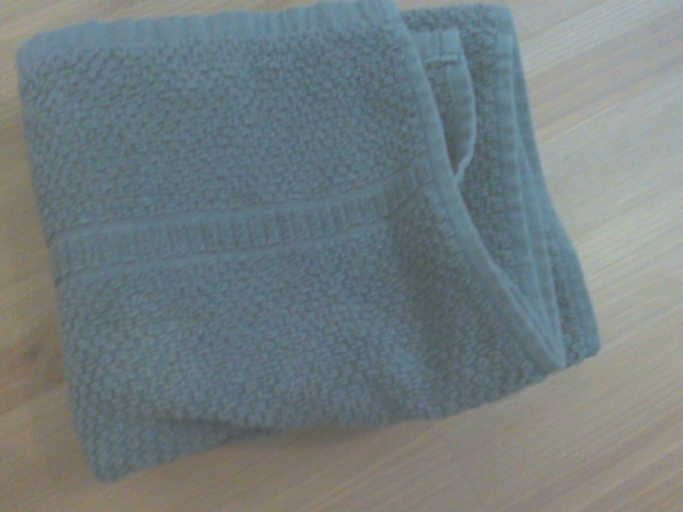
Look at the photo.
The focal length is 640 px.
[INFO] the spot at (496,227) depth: 26 cm
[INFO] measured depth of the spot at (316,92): 26 cm
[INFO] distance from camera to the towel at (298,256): 25 cm
